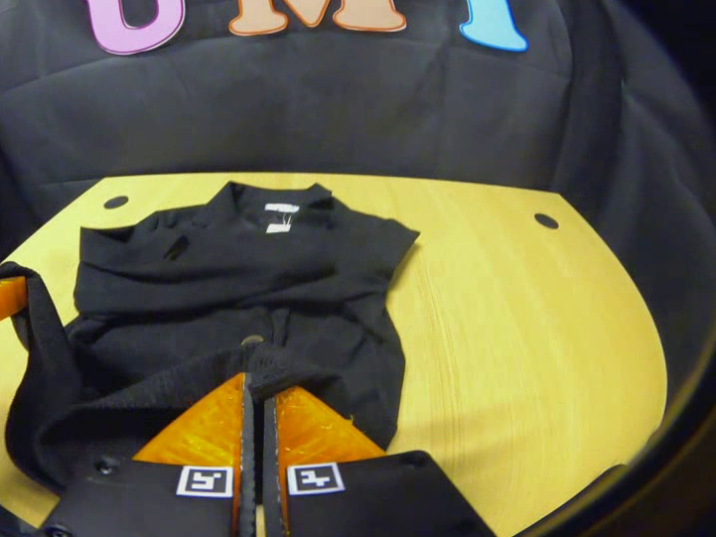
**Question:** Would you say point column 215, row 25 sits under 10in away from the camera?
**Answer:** no

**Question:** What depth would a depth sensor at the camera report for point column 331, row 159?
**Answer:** 26.3in

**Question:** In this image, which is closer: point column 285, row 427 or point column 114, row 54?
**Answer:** point column 285, row 427

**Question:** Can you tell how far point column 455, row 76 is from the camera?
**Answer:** 21.7in

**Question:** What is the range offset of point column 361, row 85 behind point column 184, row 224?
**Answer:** 5.3in

